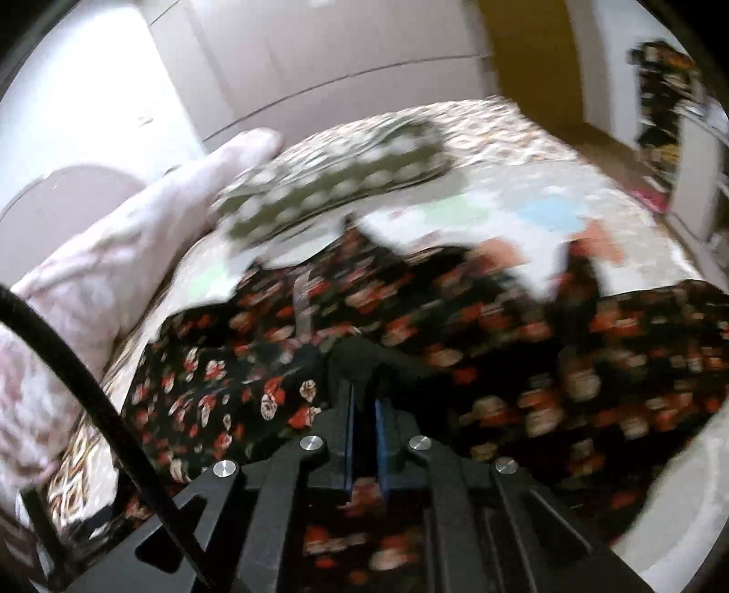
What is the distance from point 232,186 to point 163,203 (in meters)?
0.243

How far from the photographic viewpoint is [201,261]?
51.0 centimetres

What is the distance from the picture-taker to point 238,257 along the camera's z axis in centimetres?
45.5

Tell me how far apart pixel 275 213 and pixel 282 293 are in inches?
7.66

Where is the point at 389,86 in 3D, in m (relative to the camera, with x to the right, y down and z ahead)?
(0.196, -1.474, 1.368)

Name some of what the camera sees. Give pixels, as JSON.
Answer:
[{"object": "black cable", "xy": [91, 402]}]

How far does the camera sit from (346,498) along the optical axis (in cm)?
6.2

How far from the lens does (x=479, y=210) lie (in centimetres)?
32.5

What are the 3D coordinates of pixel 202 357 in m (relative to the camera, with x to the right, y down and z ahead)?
(-0.163, 0.046, 0.256)

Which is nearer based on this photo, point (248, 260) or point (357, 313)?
point (357, 313)

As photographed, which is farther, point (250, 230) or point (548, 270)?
point (250, 230)

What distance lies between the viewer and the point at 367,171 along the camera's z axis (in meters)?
0.390

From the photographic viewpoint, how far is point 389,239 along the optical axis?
335mm

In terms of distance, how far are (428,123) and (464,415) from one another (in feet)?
1.362

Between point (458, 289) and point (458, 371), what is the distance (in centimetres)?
7.0

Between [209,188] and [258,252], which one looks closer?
[258,252]

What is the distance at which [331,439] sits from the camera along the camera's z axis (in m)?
0.079

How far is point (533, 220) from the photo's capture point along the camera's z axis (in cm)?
28.3
